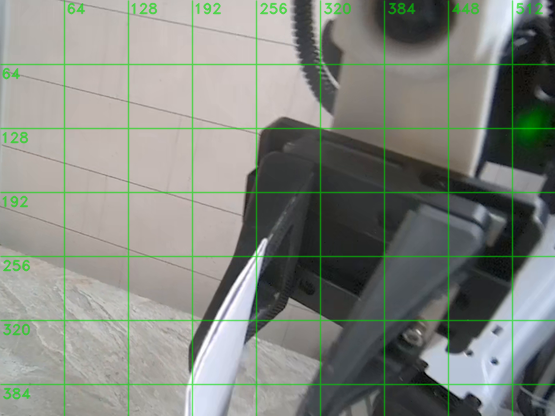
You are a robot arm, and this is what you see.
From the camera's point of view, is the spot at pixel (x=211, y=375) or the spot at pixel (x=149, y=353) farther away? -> Of the pair the spot at pixel (x=149, y=353) and the spot at pixel (x=211, y=375), the one farther out is the spot at pixel (x=149, y=353).
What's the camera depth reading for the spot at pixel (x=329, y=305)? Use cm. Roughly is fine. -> The camera is separated from the spot at pixel (x=329, y=305) by 18cm.
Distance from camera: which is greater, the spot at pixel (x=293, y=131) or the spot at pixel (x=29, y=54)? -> Of the spot at pixel (x=293, y=131) and the spot at pixel (x=29, y=54), the one sitting further away is the spot at pixel (x=29, y=54).
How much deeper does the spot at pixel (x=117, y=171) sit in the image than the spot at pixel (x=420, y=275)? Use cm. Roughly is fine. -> Subtracting the depth of the spot at pixel (x=420, y=275) from that of the spot at pixel (x=117, y=171) gives 59cm.
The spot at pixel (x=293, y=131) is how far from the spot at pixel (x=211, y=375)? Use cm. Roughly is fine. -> The spot at pixel (x=211, y=375) and the spot at pixel (x=293, y=131) sit about 11cm from each other.
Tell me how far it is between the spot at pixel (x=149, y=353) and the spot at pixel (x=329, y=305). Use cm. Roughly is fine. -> The vector from the spot at pixel (x=149, y=353) to the spot at pixel (x=329, y=305) has a length of 45cm.
